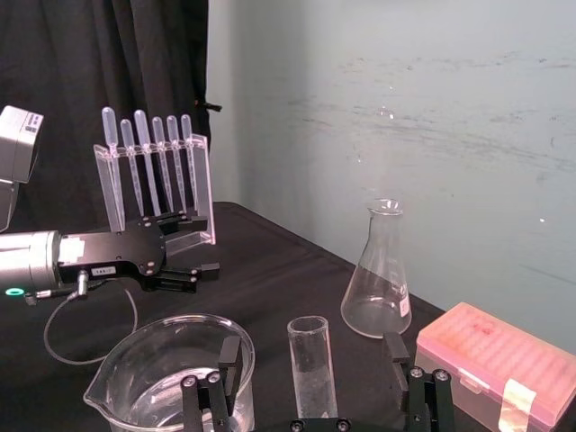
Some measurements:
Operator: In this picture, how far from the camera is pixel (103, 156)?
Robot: 19.0in.
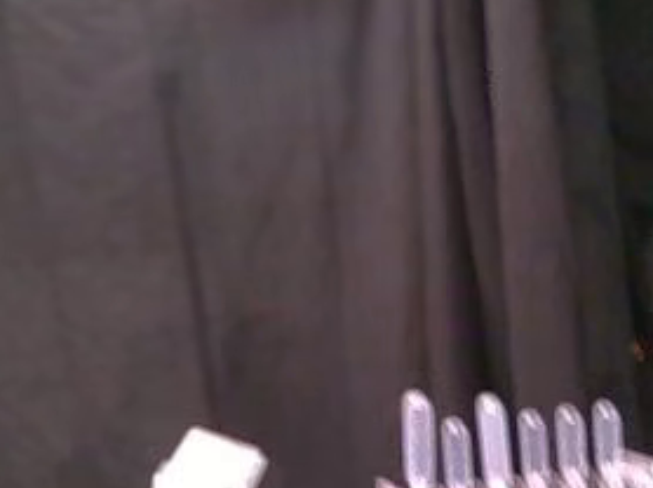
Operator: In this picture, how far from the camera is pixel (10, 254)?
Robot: 41.0in.
